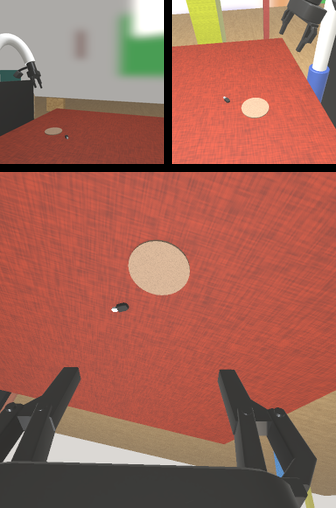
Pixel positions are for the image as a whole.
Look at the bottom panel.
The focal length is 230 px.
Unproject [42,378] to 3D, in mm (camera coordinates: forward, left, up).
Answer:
(772, 432, -134)

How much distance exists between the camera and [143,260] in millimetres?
359

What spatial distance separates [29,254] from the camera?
0.383 metres

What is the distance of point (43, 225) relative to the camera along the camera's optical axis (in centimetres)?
33.9

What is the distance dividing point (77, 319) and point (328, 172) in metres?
0.465

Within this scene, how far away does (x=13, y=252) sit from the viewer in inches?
15.12

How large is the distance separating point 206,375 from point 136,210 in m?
0.425

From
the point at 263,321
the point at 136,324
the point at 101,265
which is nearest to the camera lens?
the point at 101,265

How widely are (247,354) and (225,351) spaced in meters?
0.050

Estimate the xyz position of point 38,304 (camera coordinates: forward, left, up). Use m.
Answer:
(0.478, 0.275, 0.075)

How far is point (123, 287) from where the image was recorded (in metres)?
0.413

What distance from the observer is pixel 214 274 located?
36.8 centimetres

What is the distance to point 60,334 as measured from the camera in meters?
0.552

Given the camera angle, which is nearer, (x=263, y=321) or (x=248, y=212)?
(x=248, y=212)

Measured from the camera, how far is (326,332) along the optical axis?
0.433m

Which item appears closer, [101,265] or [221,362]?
[101,265]

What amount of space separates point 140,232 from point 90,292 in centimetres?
16.1
